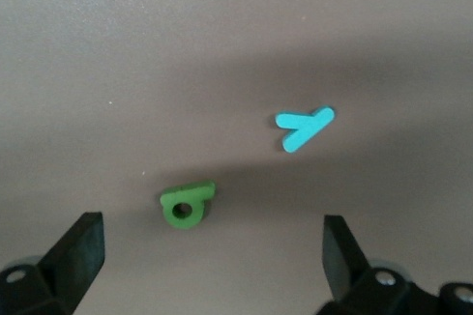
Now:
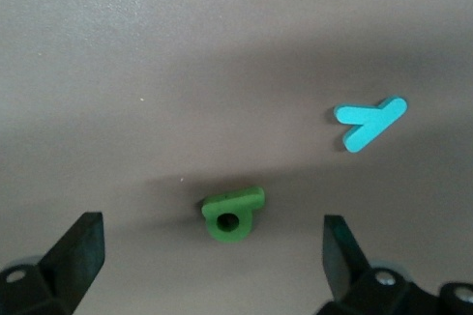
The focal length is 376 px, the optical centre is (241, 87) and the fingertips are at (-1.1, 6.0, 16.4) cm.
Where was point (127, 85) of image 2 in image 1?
[98, 90]
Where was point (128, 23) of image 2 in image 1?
[100, 36]
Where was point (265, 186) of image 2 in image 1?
[215, 179]
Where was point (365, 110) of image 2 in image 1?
[300, 117]
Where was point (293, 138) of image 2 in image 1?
[240, 139]
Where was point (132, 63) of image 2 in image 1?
[102, 71]
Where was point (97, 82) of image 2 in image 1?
[71, 86]
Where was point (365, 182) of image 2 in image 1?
[299, 178]
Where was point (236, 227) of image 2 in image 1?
[189, 215]
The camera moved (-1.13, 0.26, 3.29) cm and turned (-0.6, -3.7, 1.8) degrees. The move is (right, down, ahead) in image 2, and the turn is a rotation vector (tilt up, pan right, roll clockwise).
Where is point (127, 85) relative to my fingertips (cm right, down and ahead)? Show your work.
Same point in image 1: (98, 90)
Lens distortion: small
With the camera's turn undone = (98, 90) rotated by (0.6, 3.7, -1.8) degrees = (125, 90)
Disparity in y = 90 - 85 = 5 px, too small to triangulate
Estimated depth: about 18.9 cm
Right of the camera = (x - centre x) * depth / focal length = (127 - 241) * 18.9 / 376 = -5.7 cm
Down from the camera = (y - centre y) * depth / focal length = (85 - 87) * 18.9 / 376 = -0.1 cm
Offset = (right, down, depth) - fingertips = (-5.7, -0.1, 18.9) - (-1.1, 6.0, 16.4) = (-4.6, -6.1, 2.5) cm
Between the fingers? no
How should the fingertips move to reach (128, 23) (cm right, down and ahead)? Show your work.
Same point in image 1: (100, 36)
Lens distortion: small
With the camera's turn undone = (100, 36) rotated by (0.6, 3.7, -1.8) degrees = (125, 37)
Disparity in y = 37 - 23 = 14 px
Pixels from centre = 37 - 87 = -50 px
Depth = (focal length * move down - pixels from centre * move ahead) / disparity = (376 * 0.26 - (-50) * 3.29) / 14 = (97.76 - (-164.5)) / 14 = 262.26 / 14 = 18.7 cm
Right of the camera = (x - centre x) * depth / focal length = (128 - 241) * 18.7 / 376 = -5.6 cm
Down from the camera = (y - centre y) * depth / focal length = (23 - 87) * 18.7 / 376 = -3.2 cm
Offset = (right, down, depth) - fingertips = (-5.6, -3.2, 18.7) - (-1.1, 6.0, 16.4) = (-4.5, -9.2, 2.3) cm
Between the fingers? no
